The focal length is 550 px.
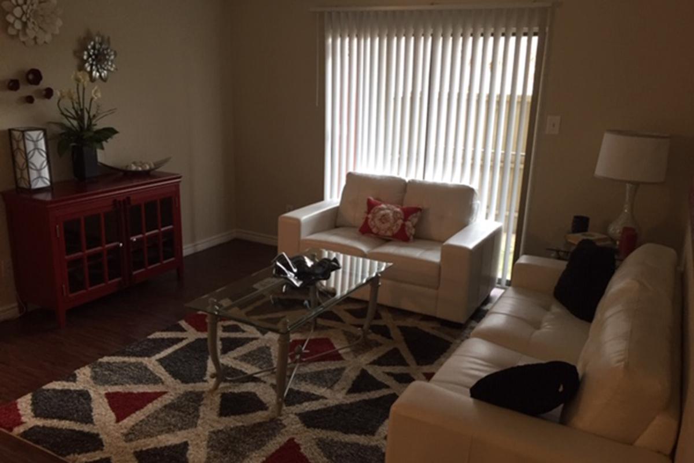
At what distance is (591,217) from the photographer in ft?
12.8

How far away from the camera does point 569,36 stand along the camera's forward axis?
371 centimetres

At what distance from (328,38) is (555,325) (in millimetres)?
3075

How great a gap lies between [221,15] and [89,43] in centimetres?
147

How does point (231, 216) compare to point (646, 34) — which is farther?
point (231, 216)

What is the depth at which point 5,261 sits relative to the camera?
354 centimetres

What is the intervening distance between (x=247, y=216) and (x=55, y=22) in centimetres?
247

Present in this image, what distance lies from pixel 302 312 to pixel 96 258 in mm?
1765

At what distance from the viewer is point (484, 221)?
4059 millimetres

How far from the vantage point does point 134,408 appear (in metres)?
2.61

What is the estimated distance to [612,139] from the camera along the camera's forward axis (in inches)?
132

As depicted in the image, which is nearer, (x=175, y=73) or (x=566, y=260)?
(x=566, y=260)

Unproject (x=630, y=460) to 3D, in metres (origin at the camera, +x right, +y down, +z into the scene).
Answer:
(0.76, 0.61, 1.48)

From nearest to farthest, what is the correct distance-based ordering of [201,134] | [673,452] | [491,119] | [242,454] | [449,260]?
1. [673,452]
2. [242,454]
3. [449,260]
4. [491,119]
5. [201,134]

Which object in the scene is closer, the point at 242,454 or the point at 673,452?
the point at 673,452

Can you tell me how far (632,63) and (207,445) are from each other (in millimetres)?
3372

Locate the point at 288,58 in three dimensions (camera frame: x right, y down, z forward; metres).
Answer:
(-0.52, -1.53, 4.90)

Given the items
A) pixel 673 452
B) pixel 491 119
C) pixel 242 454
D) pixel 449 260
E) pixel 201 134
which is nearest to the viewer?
pixel 673 452

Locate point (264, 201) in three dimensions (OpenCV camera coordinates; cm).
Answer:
(-80, -29, 538)

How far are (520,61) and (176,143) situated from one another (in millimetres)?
2846

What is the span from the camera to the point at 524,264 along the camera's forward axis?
3285 millimetres

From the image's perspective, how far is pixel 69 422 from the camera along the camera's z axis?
2492mm

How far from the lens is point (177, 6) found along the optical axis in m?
4.52
